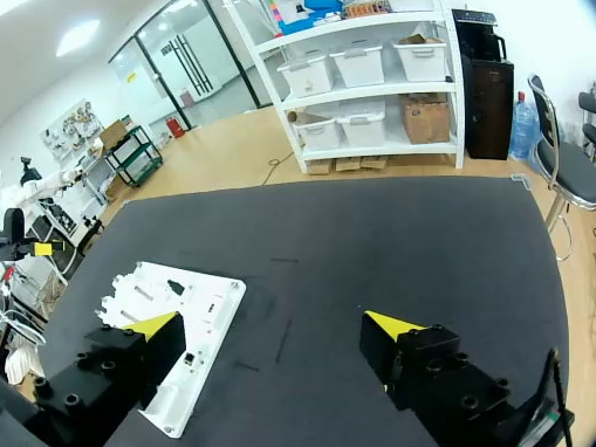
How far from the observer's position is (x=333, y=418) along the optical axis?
193 millimetres

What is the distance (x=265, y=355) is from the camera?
10.51 inches

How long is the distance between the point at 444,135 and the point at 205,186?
6.061 ft

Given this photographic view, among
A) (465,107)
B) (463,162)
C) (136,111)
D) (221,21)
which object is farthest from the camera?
(136,111)

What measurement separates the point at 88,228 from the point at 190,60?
2.57 metres

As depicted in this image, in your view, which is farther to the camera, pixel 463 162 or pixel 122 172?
pixel 122 172

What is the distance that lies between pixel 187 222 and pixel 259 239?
0.22 metres

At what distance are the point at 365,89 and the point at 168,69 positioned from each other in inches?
123.46

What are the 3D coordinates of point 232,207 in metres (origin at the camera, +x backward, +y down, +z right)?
(-0.503, -0.033, -0.136)

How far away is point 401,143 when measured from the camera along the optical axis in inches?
53.58

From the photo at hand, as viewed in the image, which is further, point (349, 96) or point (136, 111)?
point (136, 111)

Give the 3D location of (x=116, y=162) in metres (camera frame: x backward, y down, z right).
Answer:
(-2.441, -0.800, -2.262)

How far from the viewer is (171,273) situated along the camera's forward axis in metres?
0.42

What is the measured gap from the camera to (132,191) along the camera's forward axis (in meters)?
2.69

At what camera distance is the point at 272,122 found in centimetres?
251.6

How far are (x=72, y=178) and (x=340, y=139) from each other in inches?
136.24

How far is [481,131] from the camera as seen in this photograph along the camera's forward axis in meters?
1.09

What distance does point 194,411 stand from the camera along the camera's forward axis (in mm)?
228

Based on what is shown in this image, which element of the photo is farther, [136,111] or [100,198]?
[136,111]

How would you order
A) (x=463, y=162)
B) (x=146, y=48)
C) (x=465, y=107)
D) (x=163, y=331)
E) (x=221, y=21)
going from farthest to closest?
(x=146, y=48) > (x=221, y=21) > (x=463, y=162) > (x=465, y=107) > (x=163, y=331)

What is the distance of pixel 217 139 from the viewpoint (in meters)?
2.73

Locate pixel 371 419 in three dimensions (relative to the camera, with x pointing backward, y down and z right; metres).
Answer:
(-0.180, 0.192, 0.077)

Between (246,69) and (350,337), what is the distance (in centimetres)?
329.3
